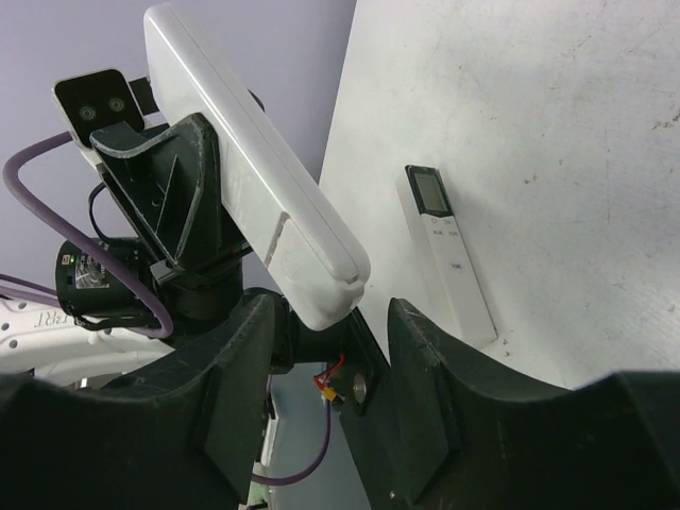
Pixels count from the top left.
fingertip-to-white remote at column 461, row 313 distance (inches): 5.9
